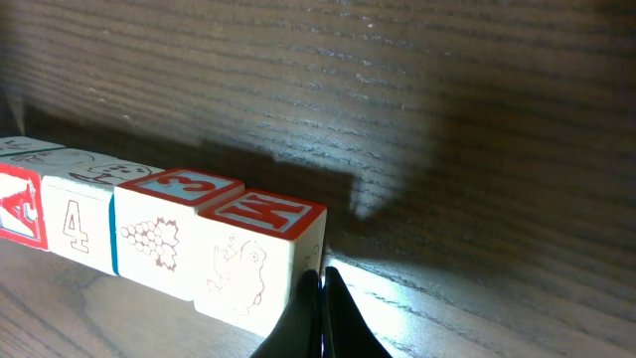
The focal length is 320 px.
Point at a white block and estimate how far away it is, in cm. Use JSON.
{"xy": [261, 230], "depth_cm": 8.1}
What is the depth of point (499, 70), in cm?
8.2
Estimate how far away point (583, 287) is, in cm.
8.6
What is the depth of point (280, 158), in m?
0.107
